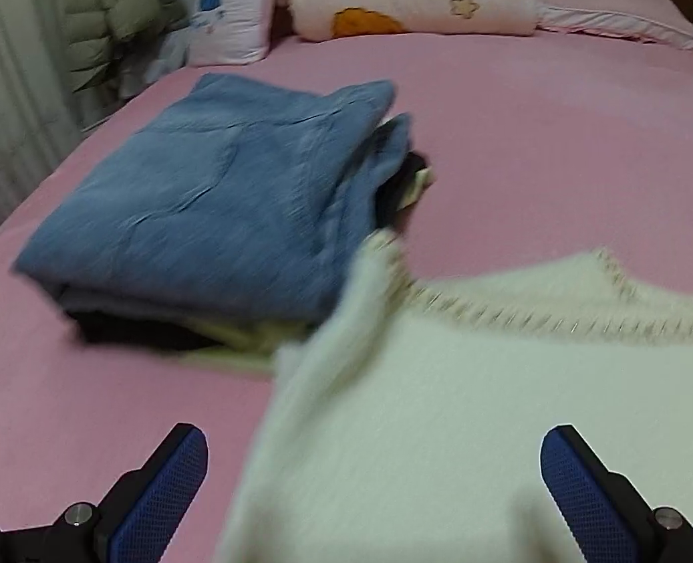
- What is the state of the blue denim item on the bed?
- The blue denim item is folded and rests on top of a stack of clothes.
- Estimate the distance between the camera and the large cream fuzzy garment at (504, 429).
- 0.187 m
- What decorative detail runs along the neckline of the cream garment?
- A braided, stitch-like trim
- Which has the larger depth value, point (436, 166) or point (639, 328)?
- Point (436, 166)
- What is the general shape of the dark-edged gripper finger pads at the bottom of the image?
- Elongated with rounded tips
- Answer this for the image: point (672, 477) closer to the camera than point (508, 44)? (Y/N)
- Y
